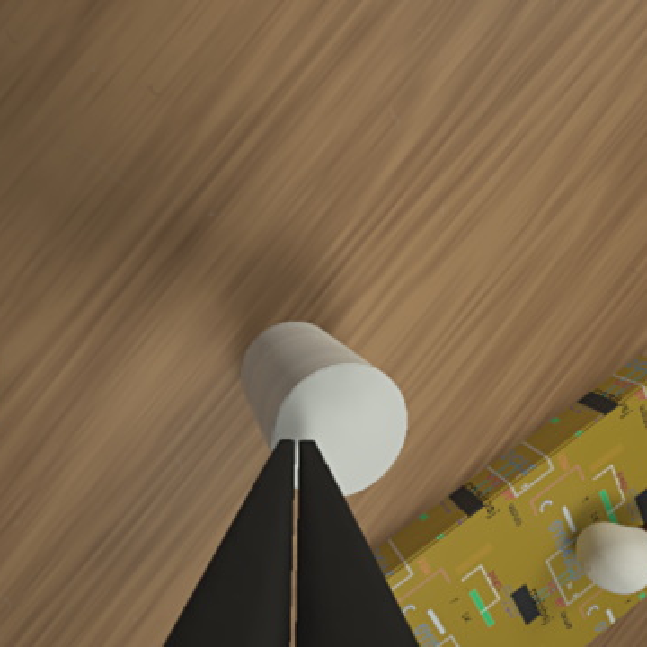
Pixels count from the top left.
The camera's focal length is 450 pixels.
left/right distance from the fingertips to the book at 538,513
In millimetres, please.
right: 118

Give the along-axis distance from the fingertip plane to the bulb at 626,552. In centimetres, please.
5

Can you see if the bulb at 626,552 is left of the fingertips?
nope

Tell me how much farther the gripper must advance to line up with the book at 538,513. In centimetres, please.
7

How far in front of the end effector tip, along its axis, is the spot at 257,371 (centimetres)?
4

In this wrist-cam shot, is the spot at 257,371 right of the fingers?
nope

